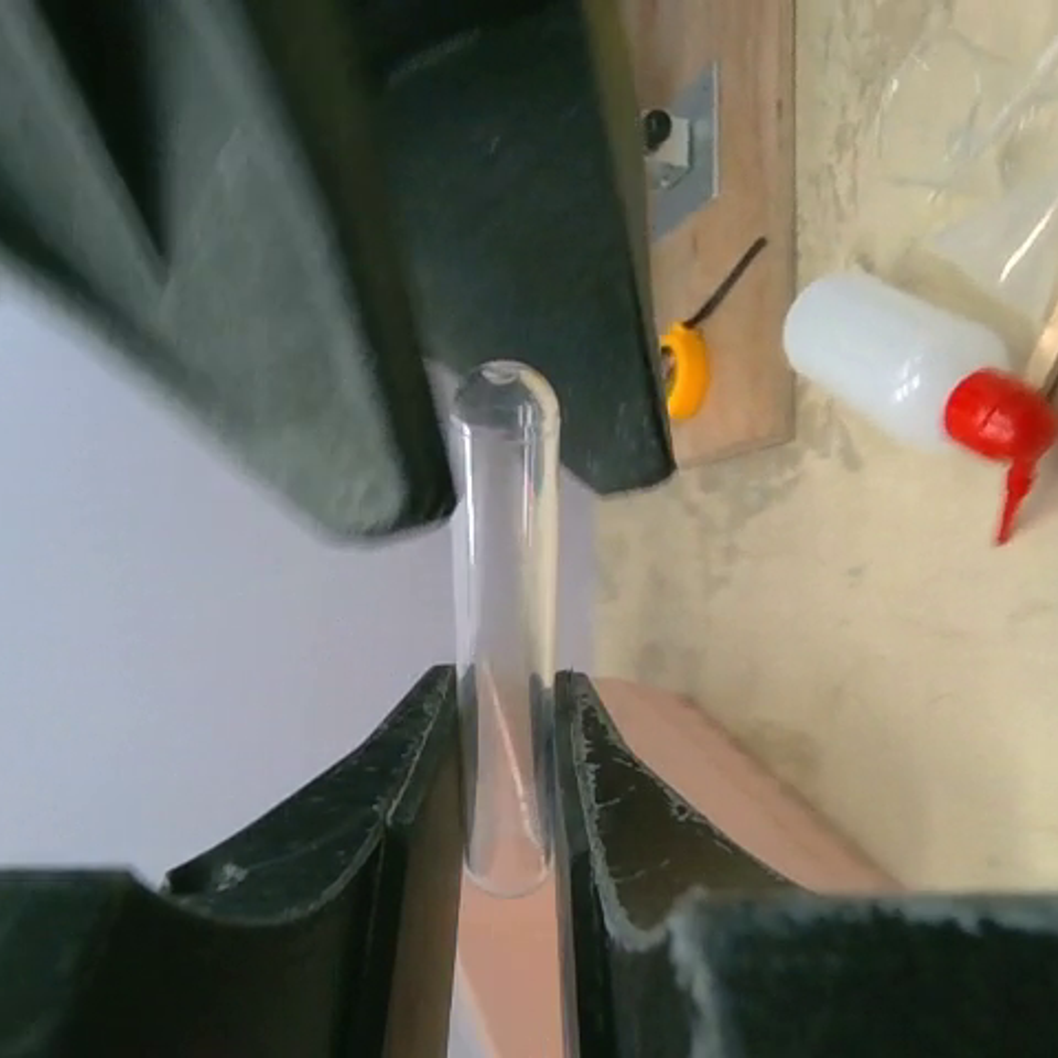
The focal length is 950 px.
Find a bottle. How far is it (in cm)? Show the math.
Position in the image: (900, 358)
Edge pixels: (889, 433), (981, 326)
Apparent size = sqrt((981 - 889)**2 + (433 - 326)**2) = 141 px
Physical size ~ 5.6 cm
Distance = focal length * physical size / apparent size = 950 * 5.6 / 141 = 37.7 cm
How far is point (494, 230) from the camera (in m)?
0.15
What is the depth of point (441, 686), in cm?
13.1
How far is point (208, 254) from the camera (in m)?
0.09
